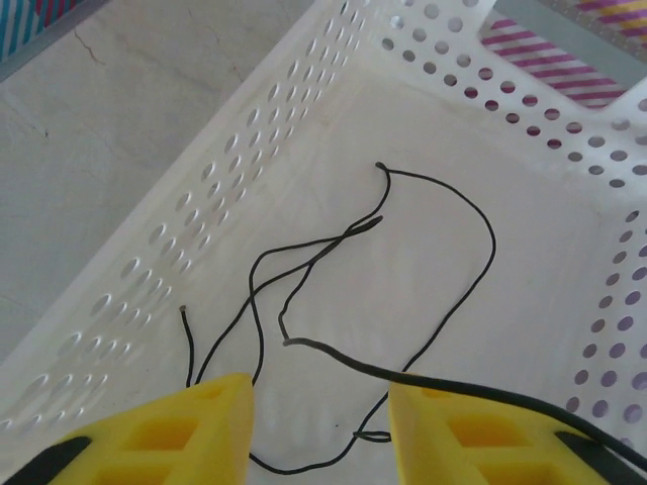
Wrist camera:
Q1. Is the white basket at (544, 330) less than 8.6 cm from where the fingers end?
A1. no

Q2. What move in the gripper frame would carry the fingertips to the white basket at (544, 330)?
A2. 12.6 cm right, 6.8 cm down, 10.9 cm forward

